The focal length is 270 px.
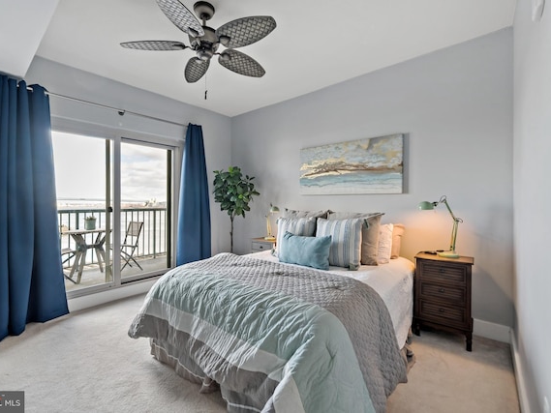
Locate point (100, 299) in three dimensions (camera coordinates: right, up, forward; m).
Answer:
(-2.10, -1.11, 3.21)

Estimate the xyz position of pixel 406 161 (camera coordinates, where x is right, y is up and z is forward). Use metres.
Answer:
(1.37, 0.48, 2.93)

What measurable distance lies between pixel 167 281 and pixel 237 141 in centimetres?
310

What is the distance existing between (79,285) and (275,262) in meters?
2.48

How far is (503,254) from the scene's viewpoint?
8.07ft

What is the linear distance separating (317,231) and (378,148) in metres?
1.21

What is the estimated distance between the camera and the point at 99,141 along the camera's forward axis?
3.32 meters

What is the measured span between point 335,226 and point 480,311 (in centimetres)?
154

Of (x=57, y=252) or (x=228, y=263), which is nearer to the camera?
(x=228, y=263)

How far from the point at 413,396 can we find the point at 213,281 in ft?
4.84

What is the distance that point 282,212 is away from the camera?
4.02 m

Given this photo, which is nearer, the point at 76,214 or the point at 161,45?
the point at 161,45

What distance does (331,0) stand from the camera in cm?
203

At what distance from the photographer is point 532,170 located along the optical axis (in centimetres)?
149

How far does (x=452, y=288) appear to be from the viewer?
7.75 feet

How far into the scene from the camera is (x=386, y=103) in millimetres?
3066

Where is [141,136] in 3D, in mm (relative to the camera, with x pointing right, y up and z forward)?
(-1791, 932, 3605)

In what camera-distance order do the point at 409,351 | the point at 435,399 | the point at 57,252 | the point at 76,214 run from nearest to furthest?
the point at 435,399, the point at 409,351, the point at 57,252, the point at 76,214

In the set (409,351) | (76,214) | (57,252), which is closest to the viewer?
(409,351)

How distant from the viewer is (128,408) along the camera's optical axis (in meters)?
1.60

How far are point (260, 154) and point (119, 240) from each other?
233cm

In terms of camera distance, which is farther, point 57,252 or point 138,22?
point 57,252

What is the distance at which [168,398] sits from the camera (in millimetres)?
1705
